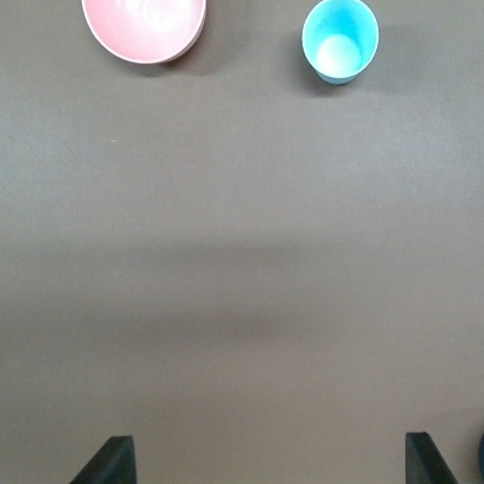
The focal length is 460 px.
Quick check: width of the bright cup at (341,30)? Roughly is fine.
Roughly 82 mm
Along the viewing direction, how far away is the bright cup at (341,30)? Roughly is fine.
Roughly 517 mm
